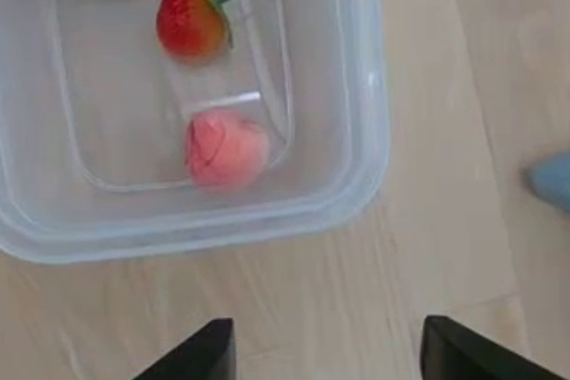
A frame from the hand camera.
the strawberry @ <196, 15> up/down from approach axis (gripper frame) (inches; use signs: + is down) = -2.3
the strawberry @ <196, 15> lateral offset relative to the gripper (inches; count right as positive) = -1.4
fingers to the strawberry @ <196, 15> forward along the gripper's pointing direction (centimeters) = 10.7
